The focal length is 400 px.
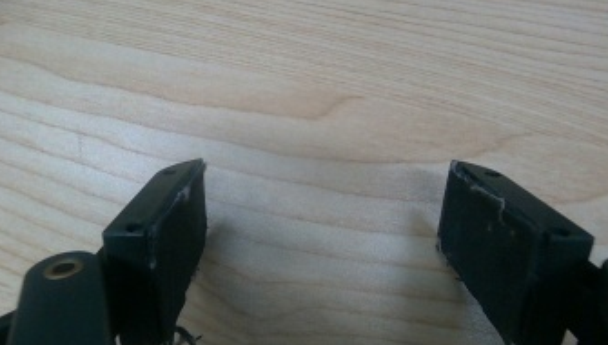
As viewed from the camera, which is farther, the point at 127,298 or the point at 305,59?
the point at 305,59

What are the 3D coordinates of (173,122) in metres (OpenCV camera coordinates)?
(-0.042, -0.016, 0.123)

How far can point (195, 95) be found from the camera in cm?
12.9

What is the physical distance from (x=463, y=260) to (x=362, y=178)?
0.040m

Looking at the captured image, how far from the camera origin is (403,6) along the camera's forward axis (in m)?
0.155

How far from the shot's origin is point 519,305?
6.8cm

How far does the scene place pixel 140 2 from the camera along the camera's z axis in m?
0.151

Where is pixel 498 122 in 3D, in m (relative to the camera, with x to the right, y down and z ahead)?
(0.062, -0.016, 0.129)

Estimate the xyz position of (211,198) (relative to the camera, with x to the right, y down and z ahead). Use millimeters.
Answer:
(-26, 7, 111)

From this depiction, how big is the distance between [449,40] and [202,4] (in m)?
0.094

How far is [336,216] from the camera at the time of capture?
11.0 centimetres

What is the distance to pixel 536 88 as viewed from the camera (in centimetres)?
13.7

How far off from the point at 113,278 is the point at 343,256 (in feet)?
0.194

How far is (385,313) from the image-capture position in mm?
99

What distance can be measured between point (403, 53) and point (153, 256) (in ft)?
0.374

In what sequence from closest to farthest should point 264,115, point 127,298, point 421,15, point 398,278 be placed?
point 127,298 → point 398,278 → point 264,115 → point 421,15

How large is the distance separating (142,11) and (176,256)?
0.116 meters

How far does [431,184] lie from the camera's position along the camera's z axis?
11.7 cm

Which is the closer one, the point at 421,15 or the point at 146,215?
the point at 146,215

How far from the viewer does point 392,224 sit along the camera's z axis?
4.34 inches

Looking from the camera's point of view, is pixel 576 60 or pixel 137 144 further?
pixel 576 60

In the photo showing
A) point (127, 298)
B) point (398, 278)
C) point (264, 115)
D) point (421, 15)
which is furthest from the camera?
point (421, 15)
